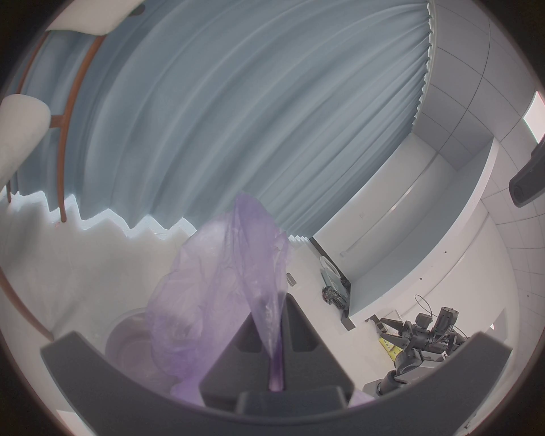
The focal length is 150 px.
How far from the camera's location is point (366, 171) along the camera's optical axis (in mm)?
1646

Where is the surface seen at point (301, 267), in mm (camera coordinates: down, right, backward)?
(507, 301, -1462)

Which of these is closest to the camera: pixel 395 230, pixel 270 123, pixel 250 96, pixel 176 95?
pixel 176 95

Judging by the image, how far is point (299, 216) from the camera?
1.48 meters

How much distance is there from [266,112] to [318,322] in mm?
1357

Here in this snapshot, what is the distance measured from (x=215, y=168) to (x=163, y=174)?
226mm

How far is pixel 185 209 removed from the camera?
65.6cm

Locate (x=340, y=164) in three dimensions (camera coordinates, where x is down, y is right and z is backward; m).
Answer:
(-0.463, 0.586, -1.162)

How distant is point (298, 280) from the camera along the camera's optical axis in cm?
121.4

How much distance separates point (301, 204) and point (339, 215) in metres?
1.24

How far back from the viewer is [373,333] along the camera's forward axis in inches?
56.74

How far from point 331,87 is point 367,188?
197.4cm

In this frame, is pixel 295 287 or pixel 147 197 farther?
pixel 295 287

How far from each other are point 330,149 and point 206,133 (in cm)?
81.3

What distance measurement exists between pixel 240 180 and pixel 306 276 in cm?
113.1

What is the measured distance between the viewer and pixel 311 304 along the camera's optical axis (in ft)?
3.49

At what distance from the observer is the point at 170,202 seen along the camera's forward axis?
54.8 cm

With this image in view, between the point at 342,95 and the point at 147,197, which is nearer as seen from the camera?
the point at 147,197

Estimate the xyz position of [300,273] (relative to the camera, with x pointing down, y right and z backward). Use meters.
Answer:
(0.528, 0.267, -1.339)

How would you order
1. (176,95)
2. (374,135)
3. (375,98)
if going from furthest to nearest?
(374,135), (375,98), (176,95)

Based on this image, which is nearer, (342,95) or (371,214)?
(342,95)

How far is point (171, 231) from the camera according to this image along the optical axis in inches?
25.96

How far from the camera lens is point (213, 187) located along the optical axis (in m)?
0.68
